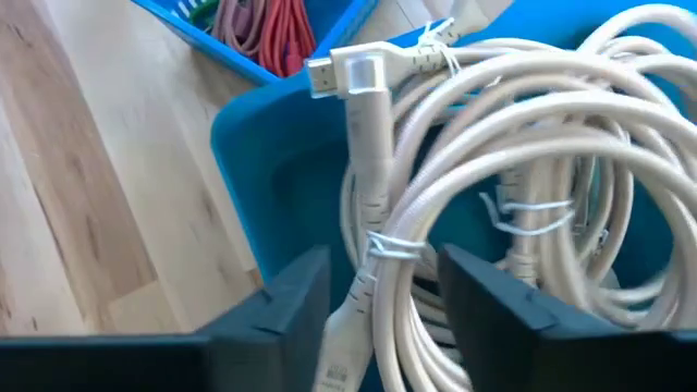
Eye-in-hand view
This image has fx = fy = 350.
Prompt: How far away from the fingertips is the flat plug at (x=340, y=72)? In mm, please. Answer in JSON.
Response: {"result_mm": 76}

